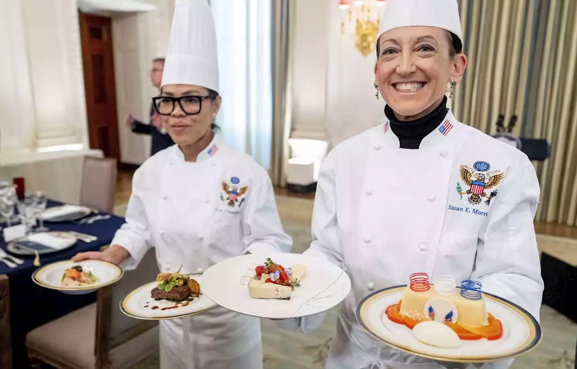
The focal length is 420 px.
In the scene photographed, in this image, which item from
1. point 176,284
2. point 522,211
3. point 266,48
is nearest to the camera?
point 522,211

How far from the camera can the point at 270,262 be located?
1.02 metres

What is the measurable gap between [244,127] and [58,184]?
2511mm

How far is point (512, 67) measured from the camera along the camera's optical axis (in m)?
4.02

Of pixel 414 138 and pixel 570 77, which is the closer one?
pixel 414 138

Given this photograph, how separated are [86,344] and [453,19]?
1.64 m

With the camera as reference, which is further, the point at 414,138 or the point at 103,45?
the point at 103,45

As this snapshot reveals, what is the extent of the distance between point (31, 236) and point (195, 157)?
1.03 m

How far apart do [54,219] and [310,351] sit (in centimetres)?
154

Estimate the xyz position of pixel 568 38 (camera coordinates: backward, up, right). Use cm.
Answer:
(-385, 133, 254)

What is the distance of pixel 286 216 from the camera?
4488 mm

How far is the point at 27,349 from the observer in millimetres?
1752

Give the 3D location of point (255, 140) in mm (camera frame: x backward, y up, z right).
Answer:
(-5801, 598, -447)

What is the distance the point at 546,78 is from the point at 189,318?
13.3 ft

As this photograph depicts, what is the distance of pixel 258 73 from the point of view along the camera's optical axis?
562 cm

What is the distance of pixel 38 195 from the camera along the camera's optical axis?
2125mm

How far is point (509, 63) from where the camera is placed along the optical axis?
407cm

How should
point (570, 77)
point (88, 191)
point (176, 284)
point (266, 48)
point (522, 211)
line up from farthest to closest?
point (266, 48) → point (570, 77) → point (88, 191) → point (176, 284) → point (522, 211)

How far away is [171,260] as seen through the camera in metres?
1.37

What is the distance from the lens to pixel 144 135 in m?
6.33

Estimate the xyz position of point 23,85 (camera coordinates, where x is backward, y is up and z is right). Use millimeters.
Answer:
(-4164, 969, -2599)

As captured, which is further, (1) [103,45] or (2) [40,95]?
(1) [103,45]

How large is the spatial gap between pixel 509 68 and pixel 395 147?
374 centimetres
